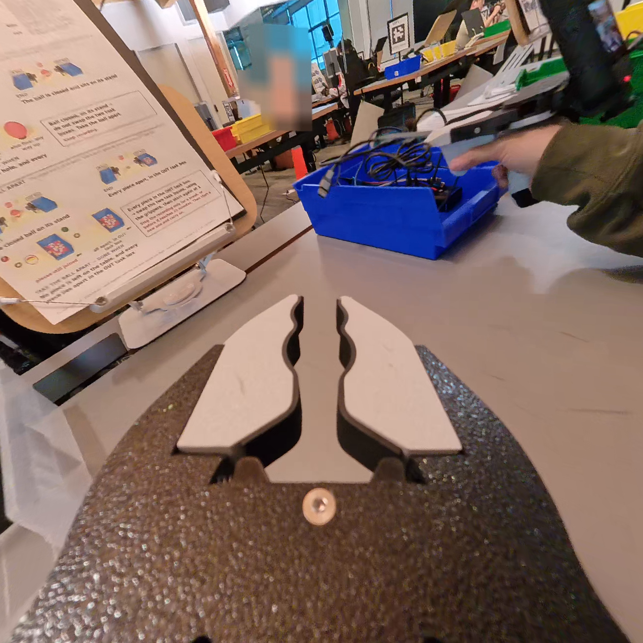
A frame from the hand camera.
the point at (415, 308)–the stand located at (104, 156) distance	438 mm
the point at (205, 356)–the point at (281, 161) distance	5152 mm
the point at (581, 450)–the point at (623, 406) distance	49 mm
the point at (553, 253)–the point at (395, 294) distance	187 mm
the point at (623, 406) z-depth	190 mm
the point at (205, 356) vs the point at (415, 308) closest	the point at (205, 356)
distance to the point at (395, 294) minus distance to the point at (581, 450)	168 mm
